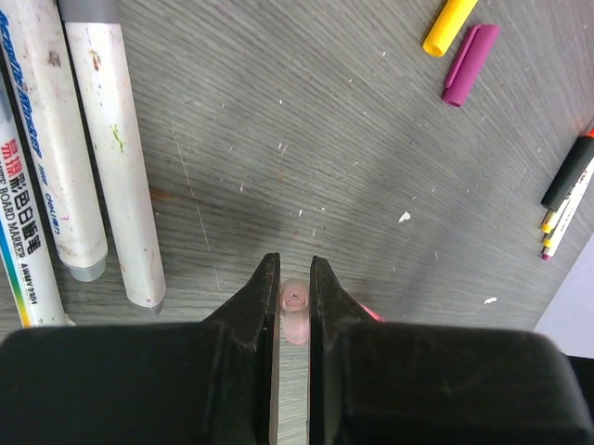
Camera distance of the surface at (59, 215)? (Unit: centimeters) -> 9.9cm.
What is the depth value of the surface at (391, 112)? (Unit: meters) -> 0.175m.
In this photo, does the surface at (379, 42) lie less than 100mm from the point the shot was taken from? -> No.
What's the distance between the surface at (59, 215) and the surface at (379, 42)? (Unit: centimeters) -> 13.6cm.
